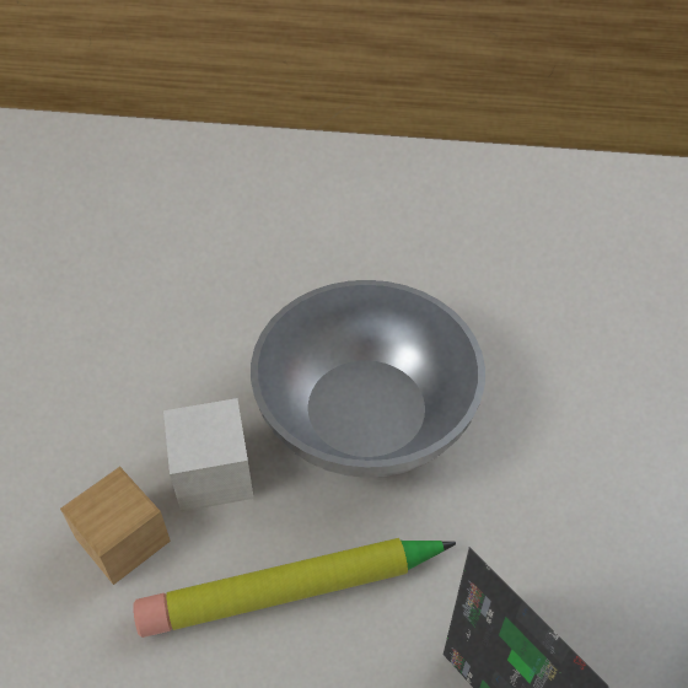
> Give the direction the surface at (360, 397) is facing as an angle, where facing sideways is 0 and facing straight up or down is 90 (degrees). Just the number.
90
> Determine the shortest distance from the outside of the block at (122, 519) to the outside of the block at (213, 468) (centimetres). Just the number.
1.1
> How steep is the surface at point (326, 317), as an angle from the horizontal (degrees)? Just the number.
63
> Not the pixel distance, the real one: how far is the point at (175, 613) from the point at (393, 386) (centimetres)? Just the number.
13.8
